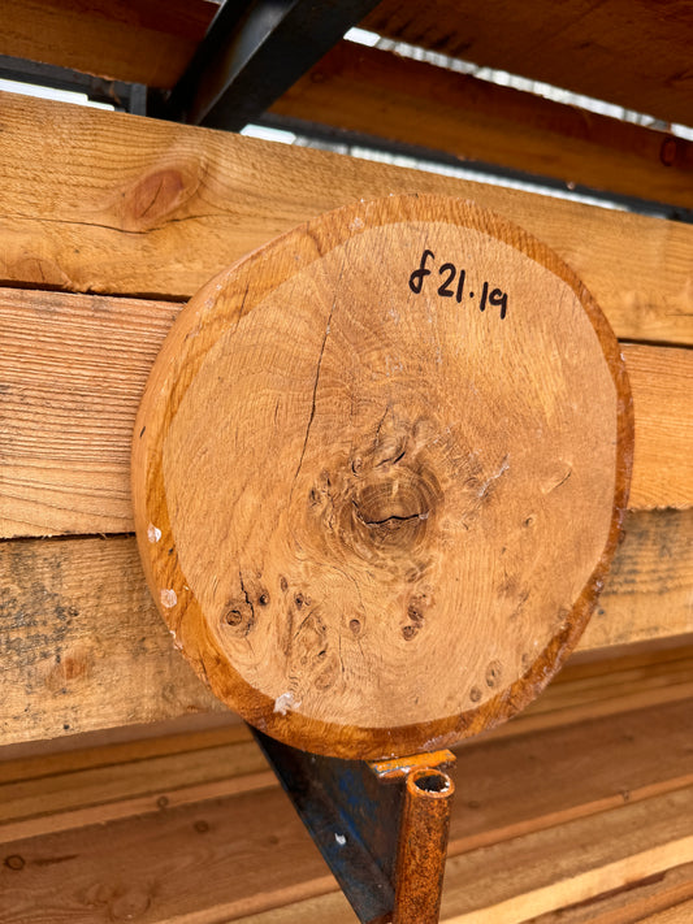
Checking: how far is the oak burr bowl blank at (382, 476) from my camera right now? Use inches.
18.2
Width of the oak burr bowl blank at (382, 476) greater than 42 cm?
no
